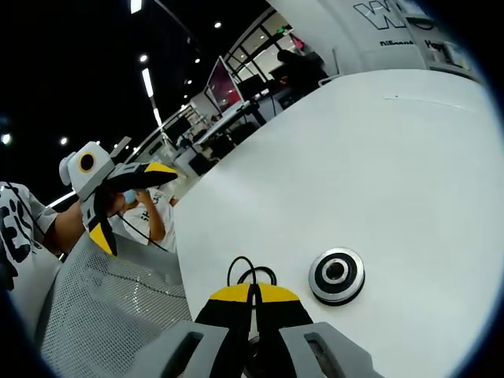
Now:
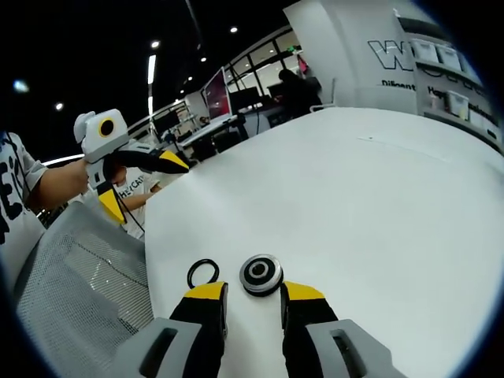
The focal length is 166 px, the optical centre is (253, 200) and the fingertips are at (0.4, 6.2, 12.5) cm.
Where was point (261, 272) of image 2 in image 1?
[339, 274]
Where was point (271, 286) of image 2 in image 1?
[354, 291]
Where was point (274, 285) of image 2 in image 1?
[357, 289]
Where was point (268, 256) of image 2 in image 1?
[342, 249]
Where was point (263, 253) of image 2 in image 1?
[330, 245]
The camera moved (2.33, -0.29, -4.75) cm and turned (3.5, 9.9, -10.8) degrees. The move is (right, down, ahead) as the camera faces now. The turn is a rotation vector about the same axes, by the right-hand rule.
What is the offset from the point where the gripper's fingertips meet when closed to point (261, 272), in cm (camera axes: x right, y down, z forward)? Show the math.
Match in image 1: (339, 274)
Lens distortion: too large to triangulate
Depth by eye ≈ 14.7 cm
Right of the camera ≈ 0.7 cm
Down from the camera ≈ 6.8 cm
From the fingertips = (right, down, depth) - fingertips = (0.7, 6.8, 14.7) - (0.4, 6.2, 12.5) = (0.3, 0.6, 2.2) cm
Between the fingers? no
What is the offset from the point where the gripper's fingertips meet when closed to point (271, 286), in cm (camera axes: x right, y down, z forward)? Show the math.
Match in image 1: (354, 291)
Lens distortion: too large to triangulate
Depth by eye ≈ 13.6 cm
Right of the camera ≈ 1.6 cm
Down from the camera ≈ 7.8 cm
From the fingertips = (right, down, depth) - fingertips = (1.6, 7.8, 13.6) - (0.4, 6.2, 12.5) = (1.2, 1.6, 1.1) cm
Between the fingers? maybe
